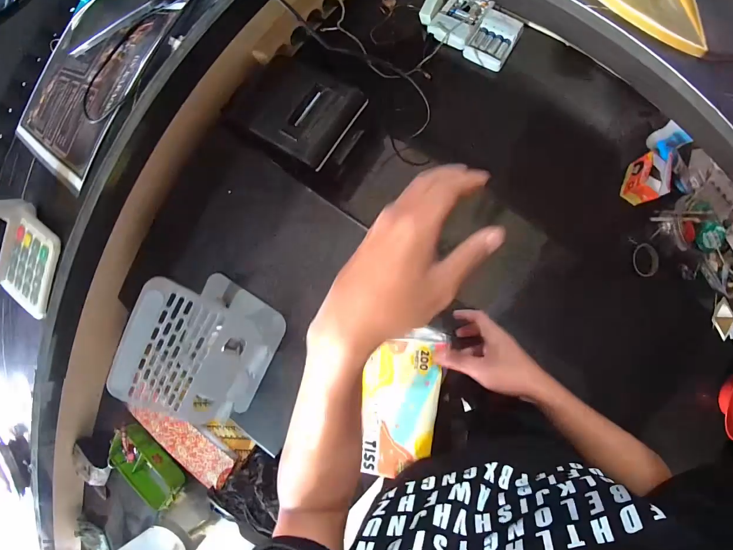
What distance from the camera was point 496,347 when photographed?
0.388 metres

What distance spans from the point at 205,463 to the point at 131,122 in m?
0.529

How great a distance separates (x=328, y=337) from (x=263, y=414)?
11.87 inches

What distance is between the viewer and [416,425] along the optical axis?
0.409 m

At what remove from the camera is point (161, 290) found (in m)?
0.308

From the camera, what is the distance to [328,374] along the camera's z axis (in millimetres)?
233

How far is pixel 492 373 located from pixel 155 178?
56.1cm

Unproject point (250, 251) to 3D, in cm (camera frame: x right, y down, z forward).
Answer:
(-15.2, -2.9, 45.4)

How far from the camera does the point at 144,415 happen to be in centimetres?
54.3

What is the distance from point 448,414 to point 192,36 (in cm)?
54.0

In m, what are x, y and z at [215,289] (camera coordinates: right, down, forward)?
(-0.202, 0.020, 0.452)

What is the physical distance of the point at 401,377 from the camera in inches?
16.41

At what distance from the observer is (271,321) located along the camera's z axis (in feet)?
1.390

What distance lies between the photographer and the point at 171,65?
24.8 cm

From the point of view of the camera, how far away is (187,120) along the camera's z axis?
1.598 feet

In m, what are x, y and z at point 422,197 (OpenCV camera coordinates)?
(0.036, -0.050, 0.227)
